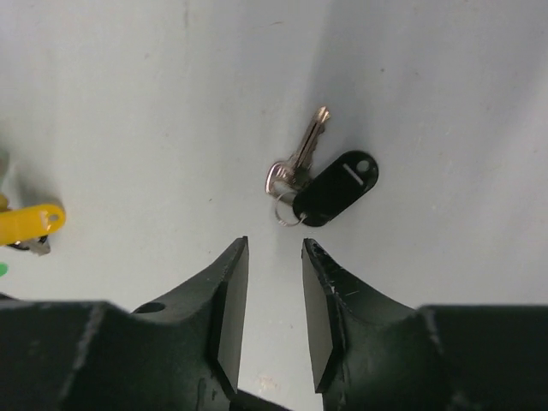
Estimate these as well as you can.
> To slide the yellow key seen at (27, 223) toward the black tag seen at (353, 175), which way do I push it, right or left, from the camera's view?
right
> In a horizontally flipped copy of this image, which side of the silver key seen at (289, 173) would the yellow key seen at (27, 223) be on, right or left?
right
